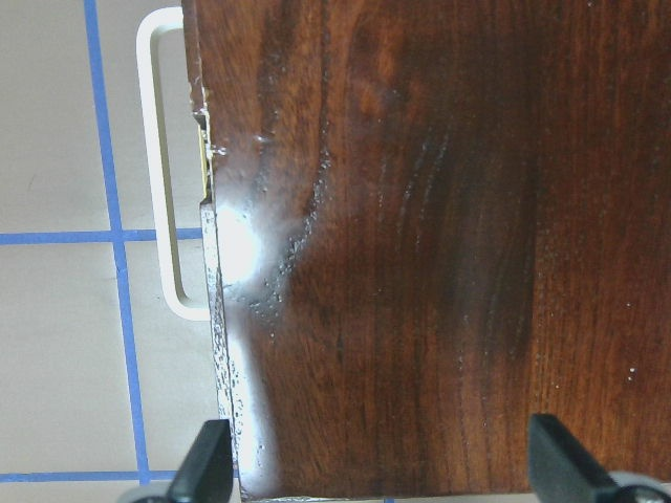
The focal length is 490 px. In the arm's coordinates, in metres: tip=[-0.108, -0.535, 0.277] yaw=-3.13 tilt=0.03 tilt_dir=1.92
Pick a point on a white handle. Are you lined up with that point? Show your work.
White handle: at (161, 21)
Spot straight below the gripper: (364, 354)
Gap right in the image ≈ -0.098 m
Gap up in the image ≈ 0.165 m
Image right, in the arm's axes = (cos(yaw), sin(yaw)) = (cos(-3.13), sin(-3.13)) = (-1.000, -0.012)
Image up, in the arm's axes = (-sin(yaw), cos(yaw)) = (0.012, -1.000)
Move = gap right × image right + gap up × image up = -0.098 × (-1.000, -0.012) + 0.165 × (0.012, -1.000) = (0.100, -0.164) m
New position = tip + move = (-0.108, -0.535) + (0.100, -0.164) = (-0.008, -0.699) m
Length of the move = √(0.100² + (-0.164)²) = 0.192 m
Lined up (within 0.02 m)? 0.192 ≥ 0.02, so no
